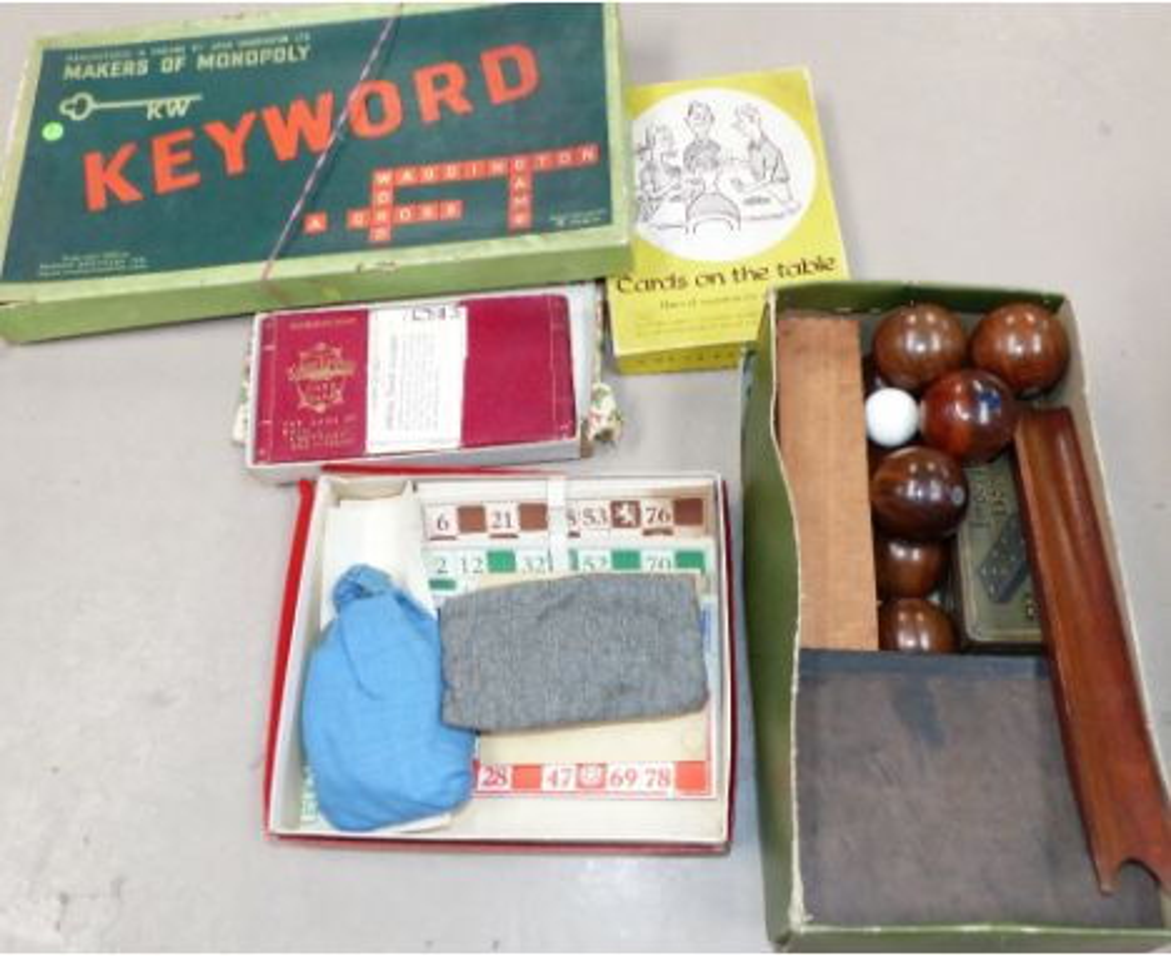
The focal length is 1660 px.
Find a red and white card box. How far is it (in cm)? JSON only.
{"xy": [541, 767], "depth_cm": 96.6}
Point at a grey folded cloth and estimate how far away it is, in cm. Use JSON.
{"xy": [571, 651], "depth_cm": 96.5}
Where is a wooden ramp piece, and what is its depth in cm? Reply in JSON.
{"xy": [826, 479], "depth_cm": 93.9}
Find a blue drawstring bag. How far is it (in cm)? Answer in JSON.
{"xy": [381, 711], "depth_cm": 94.6}
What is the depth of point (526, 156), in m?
1.085
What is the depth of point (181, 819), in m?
0.973
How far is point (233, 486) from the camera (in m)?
1.073
